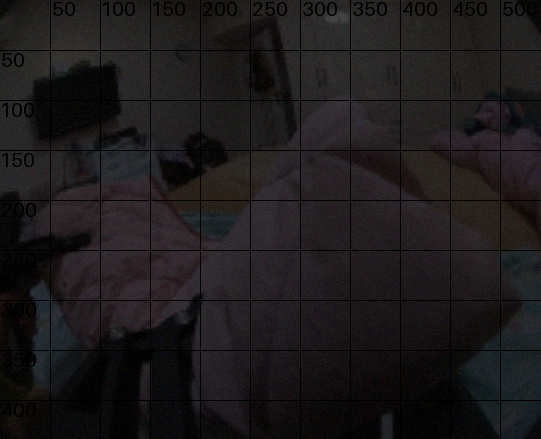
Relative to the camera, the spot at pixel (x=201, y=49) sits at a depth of 2.19 m.
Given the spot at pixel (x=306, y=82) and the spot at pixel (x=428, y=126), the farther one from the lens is the spot at pixel (x=306, y=82).
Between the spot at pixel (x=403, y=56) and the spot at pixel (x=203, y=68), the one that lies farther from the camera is the spot at pixel (x=203, y=68).
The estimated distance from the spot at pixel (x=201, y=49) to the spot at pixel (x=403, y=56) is 2.45 m.
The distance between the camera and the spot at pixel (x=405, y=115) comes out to 1.89 m.
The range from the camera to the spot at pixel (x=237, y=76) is 2.93 m.
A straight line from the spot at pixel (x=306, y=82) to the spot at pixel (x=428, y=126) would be 1.46 m long.
